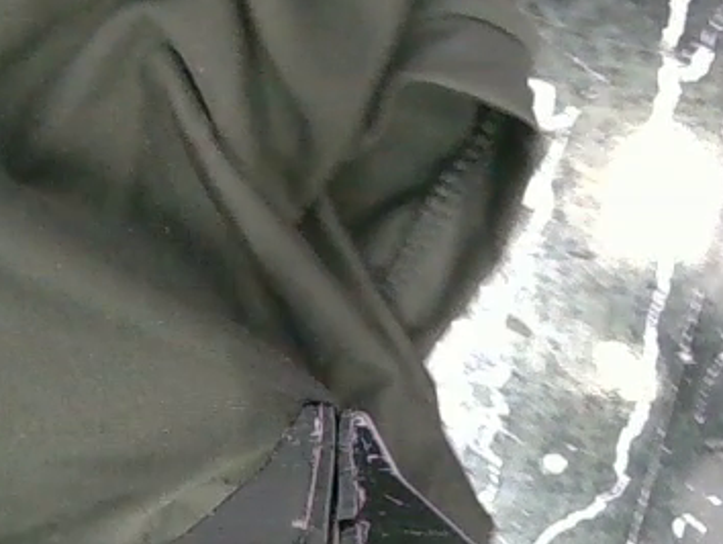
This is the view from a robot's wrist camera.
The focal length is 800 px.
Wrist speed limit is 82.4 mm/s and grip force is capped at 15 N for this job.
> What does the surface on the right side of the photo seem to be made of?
It looks like a hard, shiny material with a stone or marble pattern, though I can't tell exactly what it is.
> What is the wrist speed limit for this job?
The wrist speed limit is 82.4 mm/s.
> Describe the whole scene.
A dark olive-green cloth with folds and a stitched seam fills most of the view. The tips of a dark gripper reach in from the bottom and meet the fabric. On the right is a shiny, grey-green surface with white vein-like lines and bright glare.
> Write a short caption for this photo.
Gripper at a folded olive garment
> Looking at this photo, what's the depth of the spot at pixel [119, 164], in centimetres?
17.1 cm
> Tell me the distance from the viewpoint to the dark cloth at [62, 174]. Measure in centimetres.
17.0 cm
